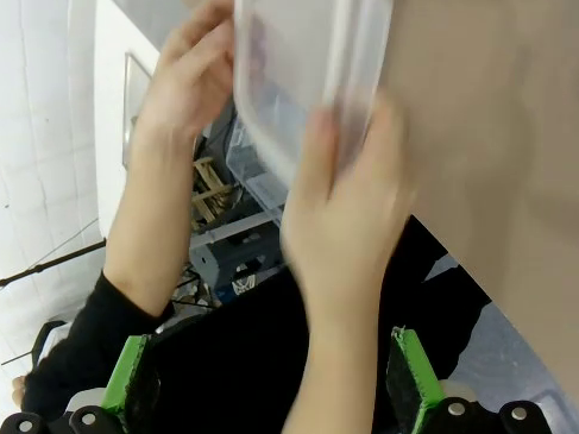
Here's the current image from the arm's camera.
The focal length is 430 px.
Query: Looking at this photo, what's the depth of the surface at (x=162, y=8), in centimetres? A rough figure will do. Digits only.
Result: 187
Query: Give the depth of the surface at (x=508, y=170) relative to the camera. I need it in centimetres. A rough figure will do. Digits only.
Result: 42
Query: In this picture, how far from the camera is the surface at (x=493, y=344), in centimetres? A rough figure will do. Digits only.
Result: 155
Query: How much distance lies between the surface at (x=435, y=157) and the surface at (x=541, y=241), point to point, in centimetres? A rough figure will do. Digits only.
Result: 16
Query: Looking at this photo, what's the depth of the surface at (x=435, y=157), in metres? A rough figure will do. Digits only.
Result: 0.48
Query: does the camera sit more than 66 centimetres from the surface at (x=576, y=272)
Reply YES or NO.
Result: NO
